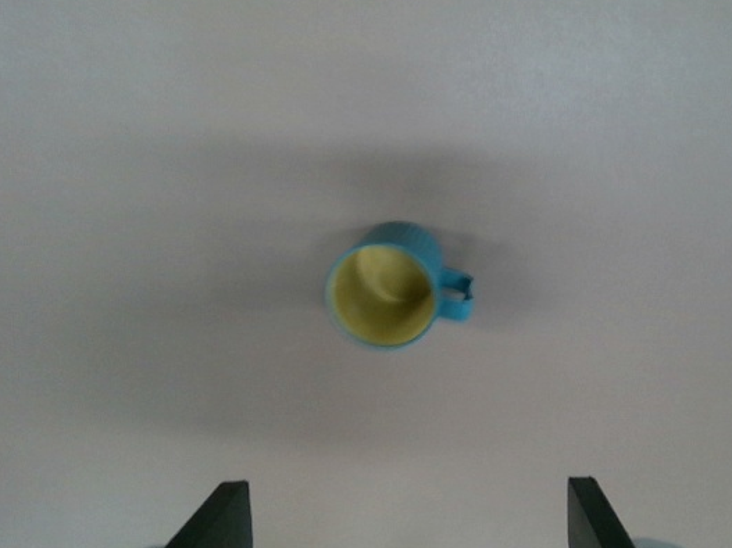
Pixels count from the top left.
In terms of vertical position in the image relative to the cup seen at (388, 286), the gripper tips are further down.
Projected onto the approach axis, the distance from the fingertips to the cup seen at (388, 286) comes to 12.8 inches.
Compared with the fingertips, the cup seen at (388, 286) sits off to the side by 1.5 inches left.
